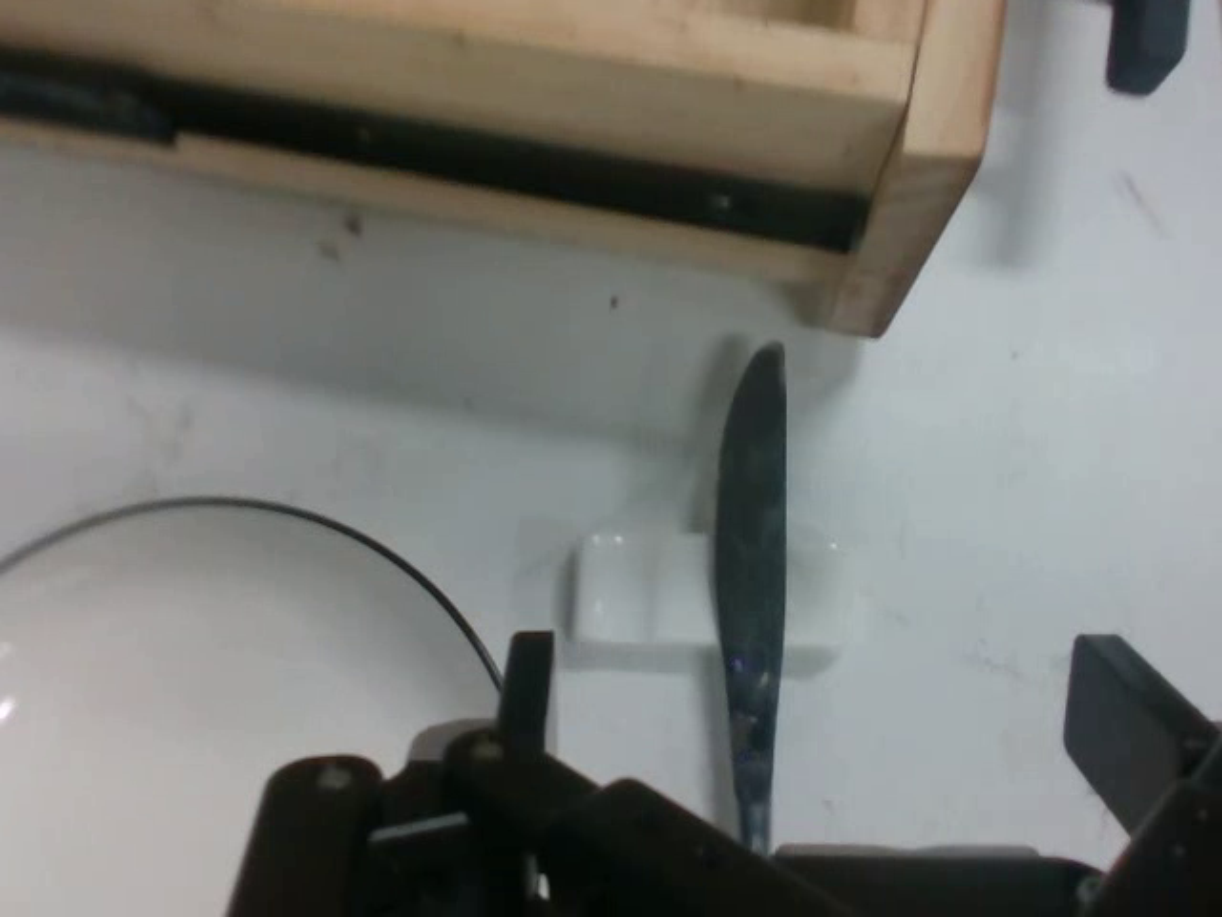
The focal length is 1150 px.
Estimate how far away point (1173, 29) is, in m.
0.287
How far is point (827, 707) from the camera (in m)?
0.306
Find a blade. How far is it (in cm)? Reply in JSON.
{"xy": [749, 535], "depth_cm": 29.9}
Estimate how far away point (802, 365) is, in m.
0.334
